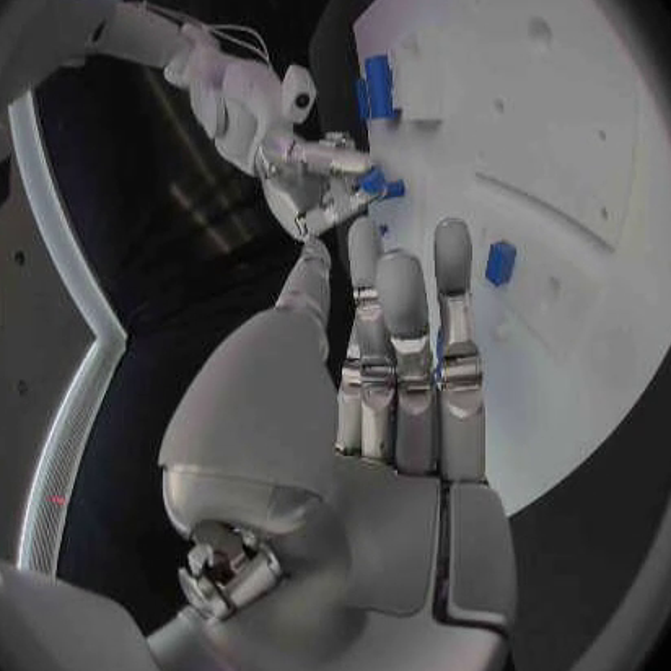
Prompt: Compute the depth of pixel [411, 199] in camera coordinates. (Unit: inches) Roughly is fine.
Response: Roughly 9in

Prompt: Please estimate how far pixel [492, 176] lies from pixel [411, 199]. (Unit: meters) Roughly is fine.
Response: Roughly 0.12m

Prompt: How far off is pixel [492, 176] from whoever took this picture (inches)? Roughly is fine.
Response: Roughly 4in

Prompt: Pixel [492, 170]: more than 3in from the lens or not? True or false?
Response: True

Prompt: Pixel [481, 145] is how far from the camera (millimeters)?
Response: Roughly 113mm

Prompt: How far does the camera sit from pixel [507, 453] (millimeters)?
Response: Roughly 161mm

